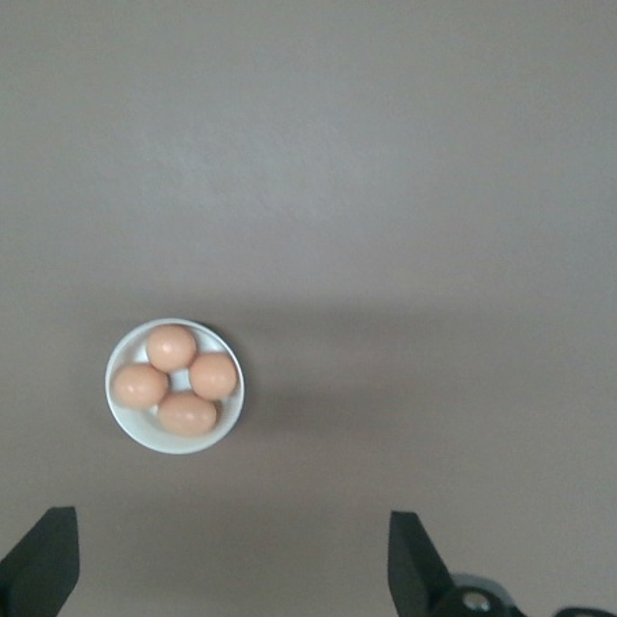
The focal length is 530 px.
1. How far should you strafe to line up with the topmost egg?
2.8 inches left
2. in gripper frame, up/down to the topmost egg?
0.5 inches up
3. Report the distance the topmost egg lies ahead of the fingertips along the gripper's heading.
approximately 11.2 inches
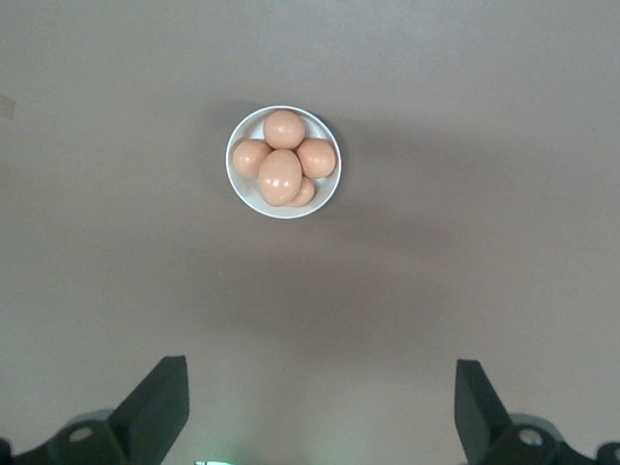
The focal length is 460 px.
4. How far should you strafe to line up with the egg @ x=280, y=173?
2.3 inches left
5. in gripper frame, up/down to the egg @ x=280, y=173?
2.2 inches up
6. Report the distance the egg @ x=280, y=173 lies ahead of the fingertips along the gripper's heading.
approximately 11.4 inches
